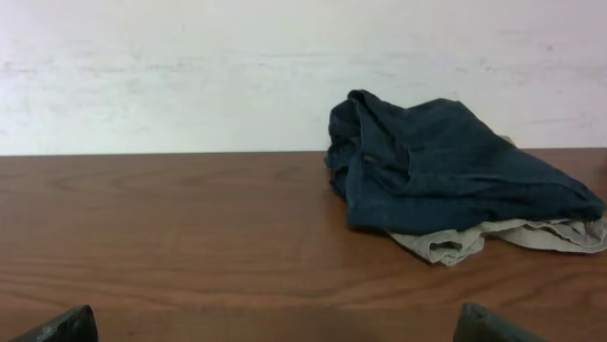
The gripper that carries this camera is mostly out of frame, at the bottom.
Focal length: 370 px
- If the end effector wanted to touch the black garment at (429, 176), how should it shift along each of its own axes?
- right: 16.2 cm, down: 6.3 cm, forward: 28.6 cm
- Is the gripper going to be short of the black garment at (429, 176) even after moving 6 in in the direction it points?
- yes
